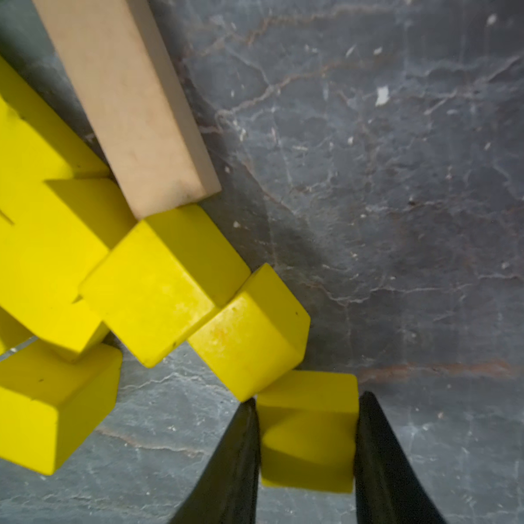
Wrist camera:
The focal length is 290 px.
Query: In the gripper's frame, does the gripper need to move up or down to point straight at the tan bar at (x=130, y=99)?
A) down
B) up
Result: B
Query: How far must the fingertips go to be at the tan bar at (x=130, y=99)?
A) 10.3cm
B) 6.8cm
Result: A
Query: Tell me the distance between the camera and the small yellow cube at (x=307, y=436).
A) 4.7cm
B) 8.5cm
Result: B
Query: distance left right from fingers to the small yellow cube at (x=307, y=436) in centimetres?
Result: 0.1cm to the right.
